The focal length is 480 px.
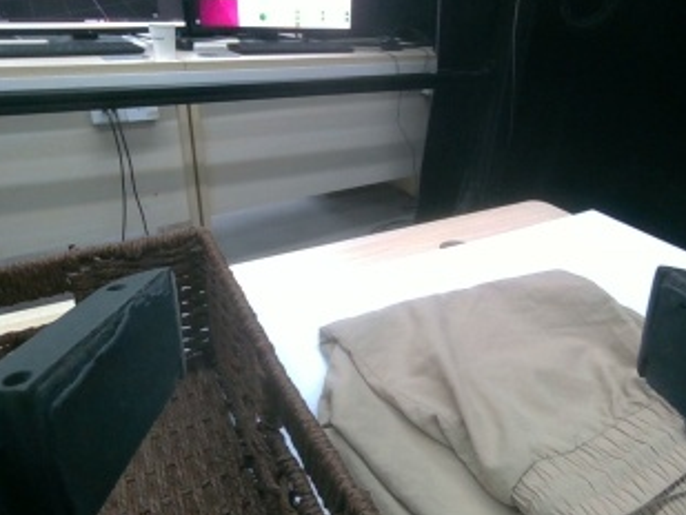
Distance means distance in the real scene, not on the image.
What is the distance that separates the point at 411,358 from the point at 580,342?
157mm

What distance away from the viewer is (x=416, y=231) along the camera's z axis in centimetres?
67.5

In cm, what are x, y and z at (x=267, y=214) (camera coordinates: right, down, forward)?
(-30.9, -17.9, 200.4)

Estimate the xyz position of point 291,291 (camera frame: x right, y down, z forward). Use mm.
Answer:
(-52, 36, 503)

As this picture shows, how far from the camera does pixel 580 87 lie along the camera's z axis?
1.282 m

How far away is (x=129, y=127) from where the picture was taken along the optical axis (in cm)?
134.5

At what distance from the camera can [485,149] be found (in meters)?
1.630

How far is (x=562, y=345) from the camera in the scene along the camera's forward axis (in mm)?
427

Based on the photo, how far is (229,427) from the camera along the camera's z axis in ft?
1.117

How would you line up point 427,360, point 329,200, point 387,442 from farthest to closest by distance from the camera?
point 329,200 → point 427,360 → point 387,442

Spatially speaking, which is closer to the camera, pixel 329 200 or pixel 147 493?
pixel 147 493

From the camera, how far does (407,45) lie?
1.789 m

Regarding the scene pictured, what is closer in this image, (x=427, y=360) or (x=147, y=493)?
(x=147, y=493)

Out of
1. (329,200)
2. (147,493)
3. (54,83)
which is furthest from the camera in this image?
(329,200)

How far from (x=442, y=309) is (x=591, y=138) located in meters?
1.047

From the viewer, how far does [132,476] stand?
30.3 centimetres

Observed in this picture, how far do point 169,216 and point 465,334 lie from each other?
1.275 metres

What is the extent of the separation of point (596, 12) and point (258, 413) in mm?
1372

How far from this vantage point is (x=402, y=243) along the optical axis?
64.3 centimetres

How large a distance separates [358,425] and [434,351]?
0.332 ft

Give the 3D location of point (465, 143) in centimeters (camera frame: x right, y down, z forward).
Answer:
(42.8, -40.0, 166.5)

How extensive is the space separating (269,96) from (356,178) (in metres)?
0.714
